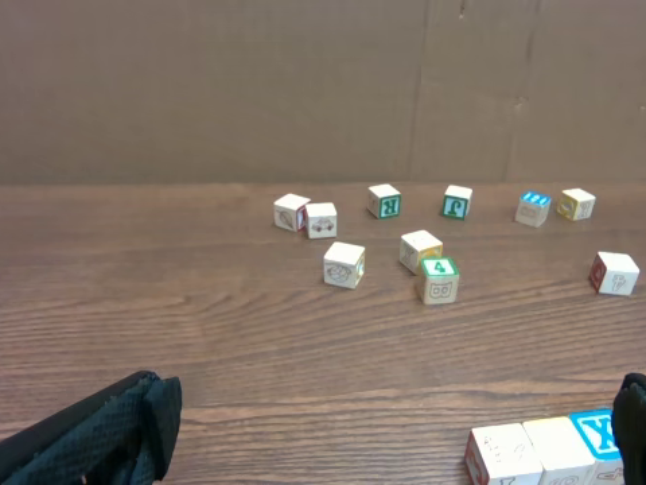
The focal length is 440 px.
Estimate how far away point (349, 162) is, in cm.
62.1
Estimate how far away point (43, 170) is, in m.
0.583
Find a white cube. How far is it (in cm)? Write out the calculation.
Pixel: (615, 271)
Edge pixels: (612, 294), (617, 254)
Span in pixels = sqrt((617 - 612)**2 + (294 - 254)**2) = 40 px
True span ~ 3.9 cm
Distance = focal length * true span / span in pixels = 440 * 3.9 / 40 = 42.9 cm
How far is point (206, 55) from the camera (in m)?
0.536
